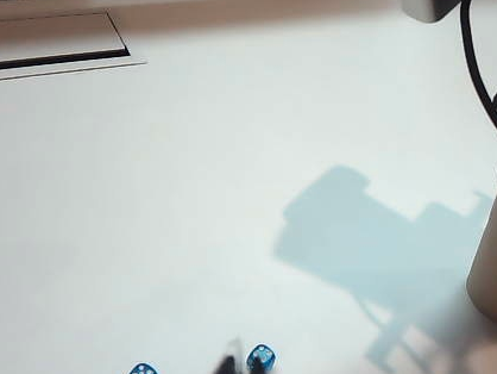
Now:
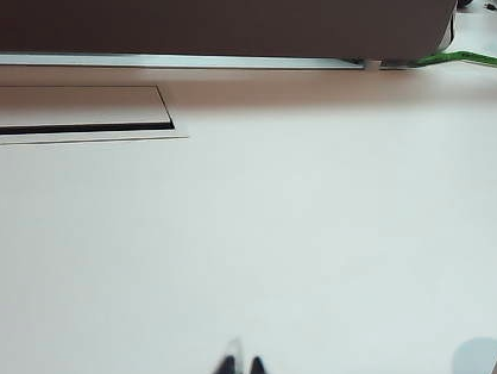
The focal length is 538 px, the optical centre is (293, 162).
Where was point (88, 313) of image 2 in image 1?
[56, 249]
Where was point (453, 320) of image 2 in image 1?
[432, 221]
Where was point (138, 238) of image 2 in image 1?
[102, 170]
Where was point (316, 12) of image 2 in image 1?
out of view
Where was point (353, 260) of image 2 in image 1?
[329, 172]
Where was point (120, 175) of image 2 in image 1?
[77, 108]
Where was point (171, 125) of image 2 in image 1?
[126, 52]
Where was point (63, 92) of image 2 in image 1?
[6, 26]
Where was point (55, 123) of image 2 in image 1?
[0, 59]
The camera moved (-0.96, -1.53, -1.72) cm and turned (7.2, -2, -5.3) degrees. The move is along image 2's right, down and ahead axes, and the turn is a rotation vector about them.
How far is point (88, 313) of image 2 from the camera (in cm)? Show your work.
In image 1: (56, 249)
Lens distortion: small
With the camera's turn undone = (56, 249) rotated by (-7.2, 2, 5.3) degrees = (62, 296)
Parallax in x = 62 - 88 = -26 px
Pixels from centre = 62 - 293 = -231 px
Depth = (focal length × move right - pixels from centre × move ahead) / parallax = (538 × (-0.96) - (-231) × (-1.72)) / (-26) = (-516.48 - 397.32) / (-26) = -913.8 / (-26) = 35.1 cm
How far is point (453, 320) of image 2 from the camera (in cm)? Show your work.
In image 1: (432, 221)
Lens distortion: small
With the camera's turn undone = (432, 221) rotated by (-7.2, 2, 5.3) degrees = (446, 306)
Parallax in y = 306 - 320 = -14 px
Pixels from centre = 306 - 162 = 144 px
Depth = (focal length × move down - pixels from centre × move ahead) / parallax = (538 × (-1.53) - 144 × (-1.72)) / (-14) = (-823.14 - (-247.68)) / (-14) = -575.46 / (-14) = 41.1 cm
